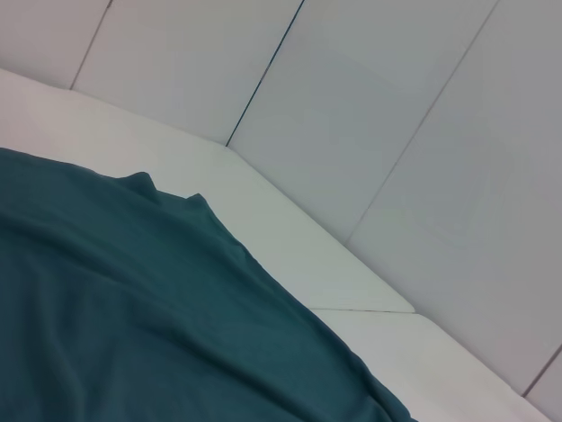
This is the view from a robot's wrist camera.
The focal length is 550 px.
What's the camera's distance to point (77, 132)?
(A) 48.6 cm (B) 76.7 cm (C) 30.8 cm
(B)

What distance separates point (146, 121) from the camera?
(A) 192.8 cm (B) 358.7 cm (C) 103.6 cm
(C)

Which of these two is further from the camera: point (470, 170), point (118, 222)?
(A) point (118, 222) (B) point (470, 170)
(B)

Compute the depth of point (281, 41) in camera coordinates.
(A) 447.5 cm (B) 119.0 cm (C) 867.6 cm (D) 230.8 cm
(B)

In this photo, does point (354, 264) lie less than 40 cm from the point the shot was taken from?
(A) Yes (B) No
(B)

